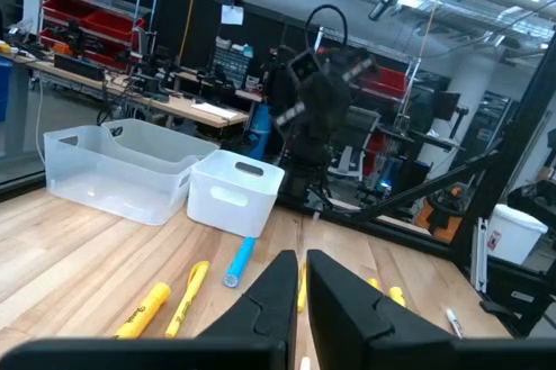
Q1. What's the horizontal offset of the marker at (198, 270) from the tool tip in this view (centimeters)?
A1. left by 9.6

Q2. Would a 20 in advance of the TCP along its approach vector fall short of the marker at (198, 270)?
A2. no

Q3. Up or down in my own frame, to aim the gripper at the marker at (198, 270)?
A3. down

